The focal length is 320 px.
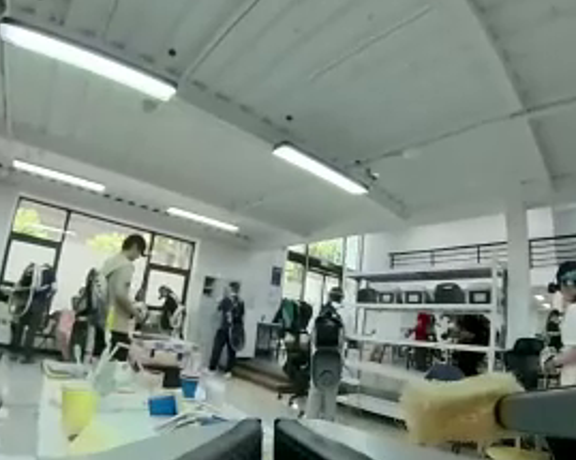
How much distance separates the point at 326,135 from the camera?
124.95 inches

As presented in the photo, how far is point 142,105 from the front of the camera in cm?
283.3

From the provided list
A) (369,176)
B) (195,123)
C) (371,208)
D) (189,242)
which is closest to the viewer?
(195,123)

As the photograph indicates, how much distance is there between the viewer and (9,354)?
347.3 centimetres

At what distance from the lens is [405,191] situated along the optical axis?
409.9 centimetres

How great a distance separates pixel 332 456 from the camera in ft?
0.242

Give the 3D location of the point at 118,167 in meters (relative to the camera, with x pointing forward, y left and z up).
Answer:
(3.789, 2.132, 0.825)

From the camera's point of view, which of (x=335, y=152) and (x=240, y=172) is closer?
(x=335, y=152)

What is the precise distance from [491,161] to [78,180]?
4.954 m

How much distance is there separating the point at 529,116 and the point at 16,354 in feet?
21.133

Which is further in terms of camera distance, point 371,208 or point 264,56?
point 371,208

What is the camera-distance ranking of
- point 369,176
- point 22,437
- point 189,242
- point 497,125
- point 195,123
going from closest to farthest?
1. point 22,437
2. point 497,125
3. point 195,123
4. point 369,176
5. point 189,242

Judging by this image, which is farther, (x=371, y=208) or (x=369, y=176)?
(x=371, y=208)

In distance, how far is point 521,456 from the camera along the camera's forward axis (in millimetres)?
1665

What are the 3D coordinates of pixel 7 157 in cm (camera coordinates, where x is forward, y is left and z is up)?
(365.1, 394.6, 113.5)

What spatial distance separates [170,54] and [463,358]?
13.901ft

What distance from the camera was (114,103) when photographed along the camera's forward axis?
110.37 inches

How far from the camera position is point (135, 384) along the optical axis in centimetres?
97.0

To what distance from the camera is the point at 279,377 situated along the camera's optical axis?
444.4 centimetres

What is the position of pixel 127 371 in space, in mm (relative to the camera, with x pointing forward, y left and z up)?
(1004, 572, -501)

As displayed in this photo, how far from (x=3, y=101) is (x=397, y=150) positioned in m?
4.173

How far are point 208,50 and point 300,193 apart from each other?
254.9 centimetres

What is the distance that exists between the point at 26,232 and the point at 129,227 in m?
1.664
